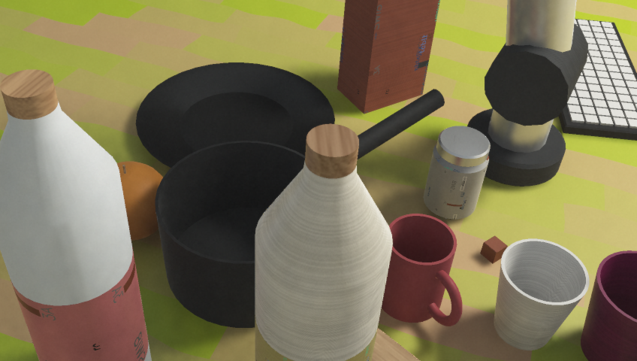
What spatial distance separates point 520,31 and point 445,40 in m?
0.350

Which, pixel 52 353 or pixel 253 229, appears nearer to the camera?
pixel 52 353

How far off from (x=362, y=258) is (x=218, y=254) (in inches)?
13.58

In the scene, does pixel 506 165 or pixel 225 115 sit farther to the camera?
pixel 225 115

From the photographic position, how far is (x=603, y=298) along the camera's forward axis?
0.615 metres

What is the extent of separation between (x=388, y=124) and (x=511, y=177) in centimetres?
19.1

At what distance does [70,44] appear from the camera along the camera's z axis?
103.2 cm

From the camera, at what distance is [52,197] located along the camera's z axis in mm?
442

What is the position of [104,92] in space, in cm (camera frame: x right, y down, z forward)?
(-28.6, -11.8, 95.0)

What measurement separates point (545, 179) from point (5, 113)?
0.679 m

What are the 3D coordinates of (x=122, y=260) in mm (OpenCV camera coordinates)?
(-141, 57, 509)

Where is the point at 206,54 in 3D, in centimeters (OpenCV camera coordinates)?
(-16.4, -18.3, 103.3)

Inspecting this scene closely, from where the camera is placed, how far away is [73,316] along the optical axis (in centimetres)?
50.5

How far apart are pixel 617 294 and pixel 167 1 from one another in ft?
2.651

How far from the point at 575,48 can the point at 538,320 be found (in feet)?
1.056

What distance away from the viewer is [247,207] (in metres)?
0.795

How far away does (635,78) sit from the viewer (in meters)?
1.026

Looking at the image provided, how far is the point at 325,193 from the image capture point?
40.6cm

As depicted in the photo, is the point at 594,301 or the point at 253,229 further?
the point at 253,229

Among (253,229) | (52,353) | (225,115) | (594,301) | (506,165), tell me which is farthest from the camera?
(225,115)

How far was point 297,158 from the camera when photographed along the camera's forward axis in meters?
0.731

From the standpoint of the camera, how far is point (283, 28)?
3.611 ft

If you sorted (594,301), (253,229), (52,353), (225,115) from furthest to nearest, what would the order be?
1. (225,115)
2. (253,229)
3. (594,301)
4. (52,353)
